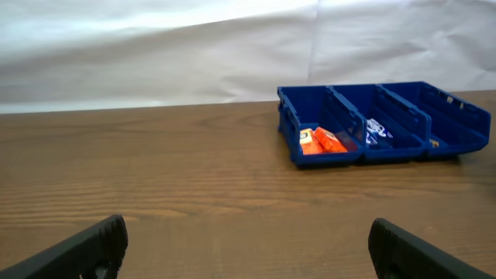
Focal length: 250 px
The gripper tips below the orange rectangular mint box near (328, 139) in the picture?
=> Yes
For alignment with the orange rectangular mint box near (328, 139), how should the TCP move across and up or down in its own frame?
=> 11.5 cm to the right; 10.0 cm down
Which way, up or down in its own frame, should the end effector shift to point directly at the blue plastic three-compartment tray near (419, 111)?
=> Down
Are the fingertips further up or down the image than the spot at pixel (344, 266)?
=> Up
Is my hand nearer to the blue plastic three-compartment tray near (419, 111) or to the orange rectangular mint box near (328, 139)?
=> The orange rectangular mint box
